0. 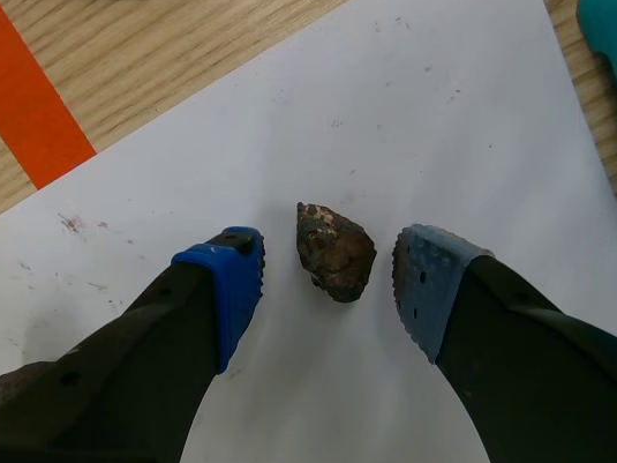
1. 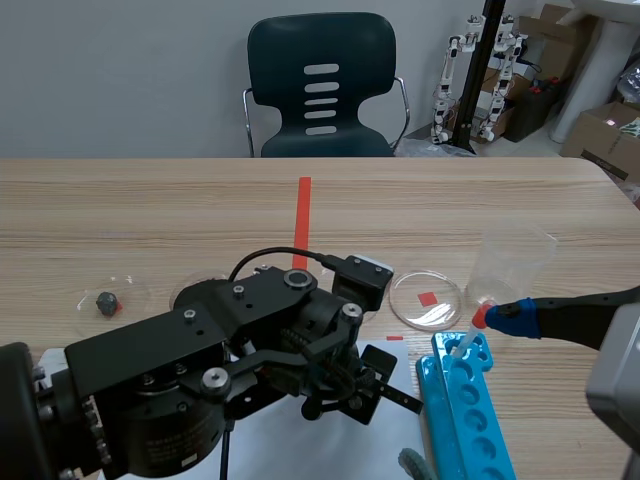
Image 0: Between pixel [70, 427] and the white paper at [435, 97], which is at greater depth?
The white paper at [435, 97].
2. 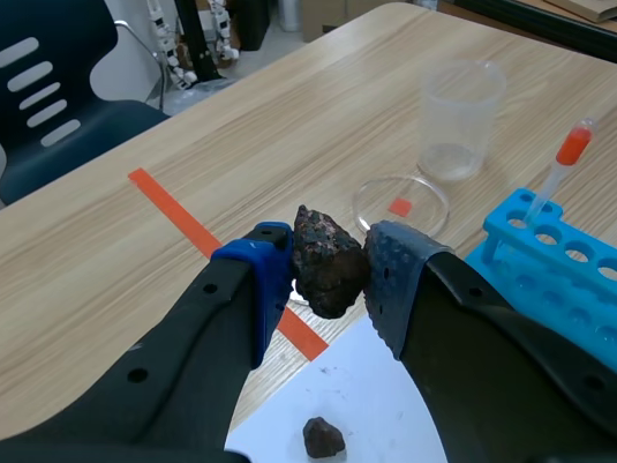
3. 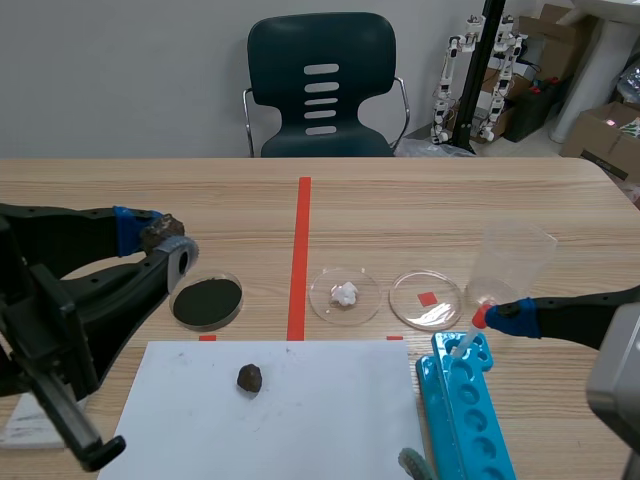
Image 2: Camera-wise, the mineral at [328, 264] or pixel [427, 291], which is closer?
Pixel [427, 291].
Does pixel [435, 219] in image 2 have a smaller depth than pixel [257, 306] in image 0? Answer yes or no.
No.
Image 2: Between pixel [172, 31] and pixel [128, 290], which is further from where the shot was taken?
Pixel [172, 31].
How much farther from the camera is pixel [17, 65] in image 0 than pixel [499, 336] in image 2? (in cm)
2.9 centimetres.
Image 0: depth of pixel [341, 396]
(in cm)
Around 13.9 centimetres.
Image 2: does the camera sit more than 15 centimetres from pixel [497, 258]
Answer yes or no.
Yes.
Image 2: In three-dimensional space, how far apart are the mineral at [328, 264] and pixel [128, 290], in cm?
Around 32.6 centimetres.
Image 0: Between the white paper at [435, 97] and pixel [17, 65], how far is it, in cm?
Around 10.7 centimetres.
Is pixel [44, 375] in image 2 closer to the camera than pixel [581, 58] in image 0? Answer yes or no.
No.
